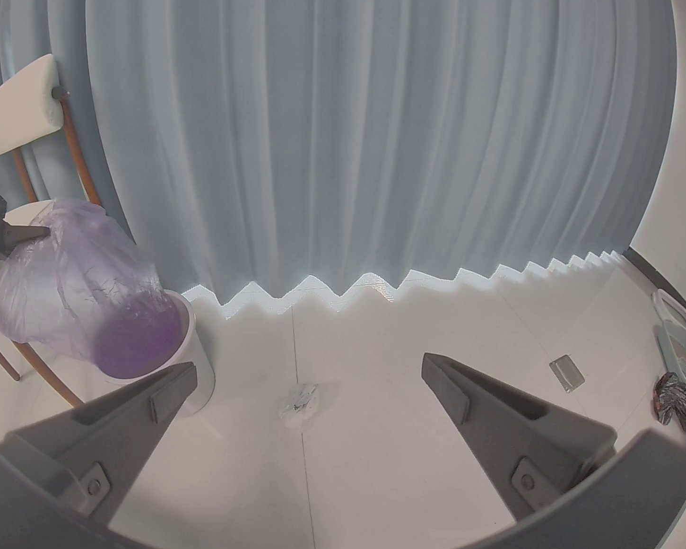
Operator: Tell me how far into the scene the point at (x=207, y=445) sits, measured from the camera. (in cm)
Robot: About 43.0 centimeters.
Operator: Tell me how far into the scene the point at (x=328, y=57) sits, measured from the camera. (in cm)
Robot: About 39.7 centimeters.
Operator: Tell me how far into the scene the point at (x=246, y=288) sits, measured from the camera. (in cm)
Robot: About 78.4 centimeters.
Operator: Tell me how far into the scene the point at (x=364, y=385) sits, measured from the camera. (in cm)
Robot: About 59.3 centimeters.
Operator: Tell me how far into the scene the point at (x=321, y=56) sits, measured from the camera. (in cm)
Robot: About 39.3 centimeters.
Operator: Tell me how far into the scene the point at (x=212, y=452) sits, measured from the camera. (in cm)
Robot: About 42.3 centimeters.
